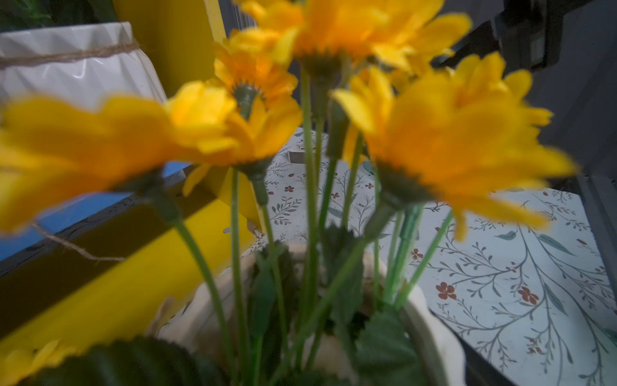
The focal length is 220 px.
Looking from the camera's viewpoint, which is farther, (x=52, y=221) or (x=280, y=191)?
(x=280, y=191)

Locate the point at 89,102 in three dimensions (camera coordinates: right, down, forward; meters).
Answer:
(-0.132, -0.051, 0.130)

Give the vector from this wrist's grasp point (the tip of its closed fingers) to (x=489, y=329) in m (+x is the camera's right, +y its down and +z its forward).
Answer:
(0.166, 0.067, 0.103)

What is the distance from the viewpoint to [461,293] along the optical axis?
0.223 metres

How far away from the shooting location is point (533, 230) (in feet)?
0.912

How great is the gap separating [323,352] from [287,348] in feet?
0.045

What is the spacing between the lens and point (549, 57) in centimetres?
14.0

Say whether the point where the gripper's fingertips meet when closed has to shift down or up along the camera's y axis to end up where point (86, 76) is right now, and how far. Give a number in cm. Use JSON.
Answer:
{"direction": "up", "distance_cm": 11.3}

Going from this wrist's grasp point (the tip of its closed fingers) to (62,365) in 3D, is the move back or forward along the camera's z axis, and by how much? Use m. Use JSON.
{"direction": "back", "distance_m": 0.044}

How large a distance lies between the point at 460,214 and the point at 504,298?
0.248m

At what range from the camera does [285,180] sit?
382 mm

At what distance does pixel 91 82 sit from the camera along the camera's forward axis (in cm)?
12.7

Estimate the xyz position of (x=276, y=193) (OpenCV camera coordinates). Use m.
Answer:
(-0.052, 0.001, 0.357)

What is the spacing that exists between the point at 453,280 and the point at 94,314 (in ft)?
1.230

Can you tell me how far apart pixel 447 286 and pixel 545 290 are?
0.315 feet

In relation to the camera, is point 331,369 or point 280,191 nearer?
point 331,369

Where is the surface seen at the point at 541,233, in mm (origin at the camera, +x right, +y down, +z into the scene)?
(296, 48, 274)

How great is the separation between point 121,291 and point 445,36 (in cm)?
33.1

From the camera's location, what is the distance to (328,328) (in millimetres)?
77

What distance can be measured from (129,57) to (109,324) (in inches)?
9.00

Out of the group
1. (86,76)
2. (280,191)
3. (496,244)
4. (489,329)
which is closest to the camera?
(86,76)

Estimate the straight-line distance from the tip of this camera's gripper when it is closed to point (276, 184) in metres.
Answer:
0.290

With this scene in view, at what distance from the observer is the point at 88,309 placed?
0.728 ft

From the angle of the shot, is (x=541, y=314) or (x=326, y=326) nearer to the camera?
(x=326, y=326)

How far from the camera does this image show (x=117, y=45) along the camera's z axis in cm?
13.1

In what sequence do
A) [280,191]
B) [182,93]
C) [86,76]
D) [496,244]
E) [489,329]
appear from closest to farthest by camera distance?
[182,93] → [86,76] → [489,329] → [496,244] → [280,191]

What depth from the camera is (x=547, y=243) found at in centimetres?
26.3
